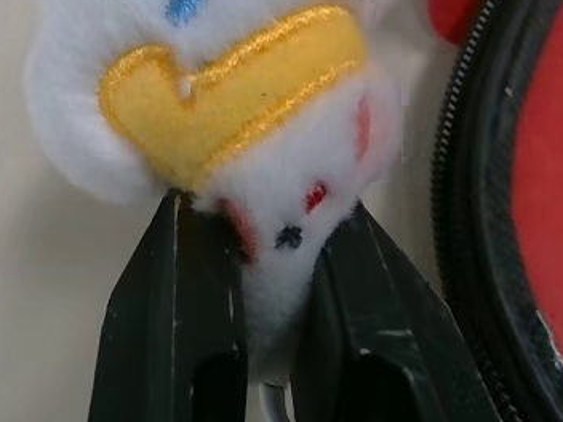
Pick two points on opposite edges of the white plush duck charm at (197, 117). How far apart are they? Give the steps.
Real size ≈ 5.1 cm
Edge pixels: (31, 112), (400, 125)
Size in pixels = √((400 - 31)² + (125 - 112)²) = 369 px
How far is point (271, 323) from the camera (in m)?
0.076
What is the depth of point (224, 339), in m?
0.063
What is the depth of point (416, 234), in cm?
13.2
